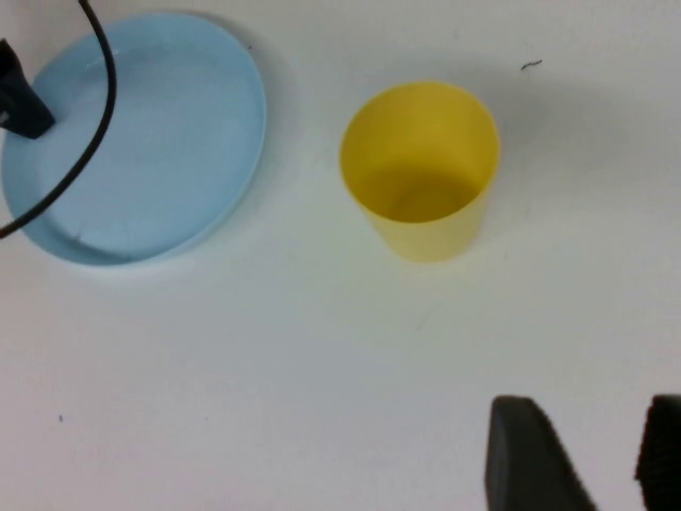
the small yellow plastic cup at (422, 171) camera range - 40.5 cm
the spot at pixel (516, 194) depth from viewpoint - 39.5 cm
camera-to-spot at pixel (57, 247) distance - 45.0 cm
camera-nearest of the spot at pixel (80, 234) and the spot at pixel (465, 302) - the spot at pixel (465, 302)
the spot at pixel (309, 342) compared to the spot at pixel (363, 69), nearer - the spot at pixel (309, 342)
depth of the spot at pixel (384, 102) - 34.5 cm
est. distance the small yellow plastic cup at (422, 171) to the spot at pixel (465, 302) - 8.8 cm
